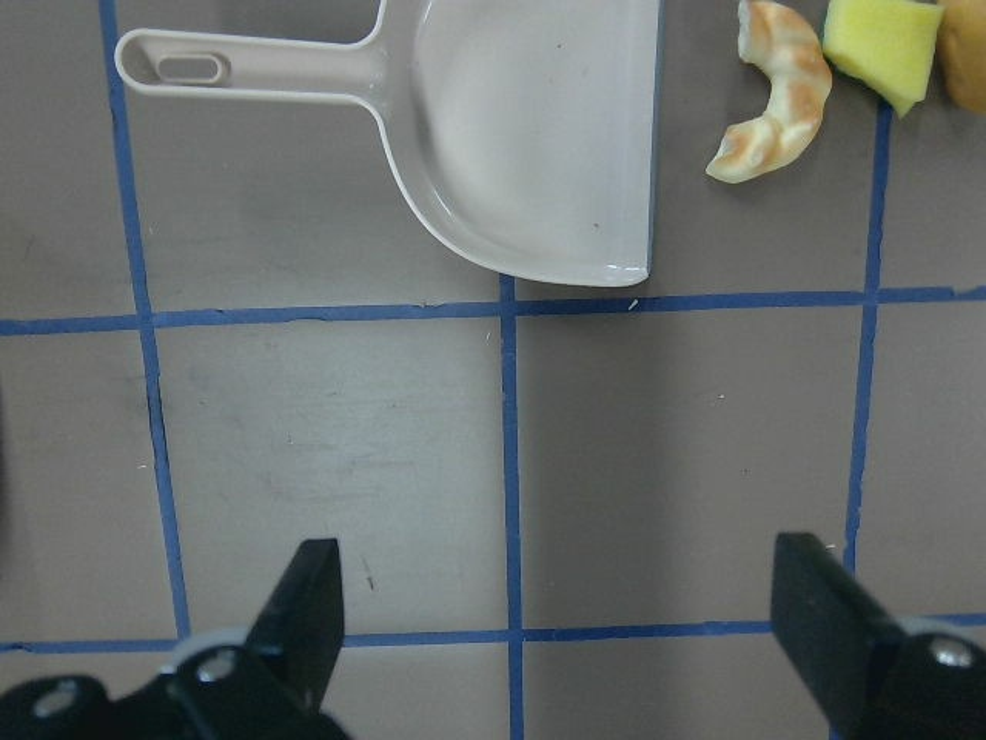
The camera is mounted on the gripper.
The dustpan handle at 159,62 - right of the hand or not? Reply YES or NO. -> NO
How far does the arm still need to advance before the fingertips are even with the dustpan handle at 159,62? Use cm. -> 24.5 cm
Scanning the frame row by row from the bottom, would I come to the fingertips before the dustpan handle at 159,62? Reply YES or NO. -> YES
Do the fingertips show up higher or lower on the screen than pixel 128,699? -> higher
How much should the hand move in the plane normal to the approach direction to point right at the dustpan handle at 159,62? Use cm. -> left 19.7 cm and up 14.9 cm
